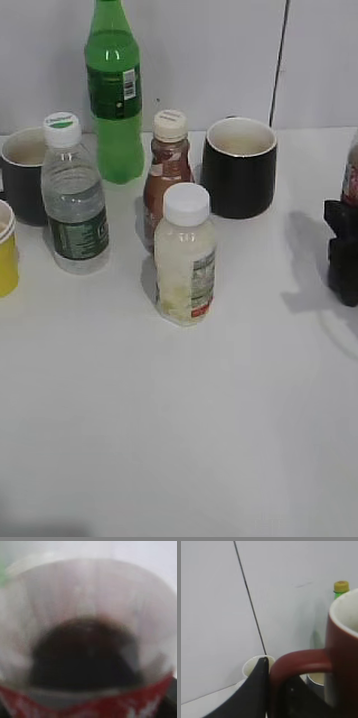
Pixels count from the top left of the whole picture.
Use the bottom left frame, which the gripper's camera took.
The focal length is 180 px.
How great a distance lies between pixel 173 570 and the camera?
13.20 inches

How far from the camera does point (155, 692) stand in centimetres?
7.0

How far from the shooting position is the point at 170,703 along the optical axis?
0.062 m

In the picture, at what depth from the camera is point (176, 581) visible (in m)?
0.330

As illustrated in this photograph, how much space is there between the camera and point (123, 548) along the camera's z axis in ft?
1.205

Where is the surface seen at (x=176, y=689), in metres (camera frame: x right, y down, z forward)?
(0.035, 0.023, 0.073)

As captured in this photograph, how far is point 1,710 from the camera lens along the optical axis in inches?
2.32

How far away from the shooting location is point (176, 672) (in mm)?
211

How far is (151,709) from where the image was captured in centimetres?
7.1

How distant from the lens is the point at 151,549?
350 mm
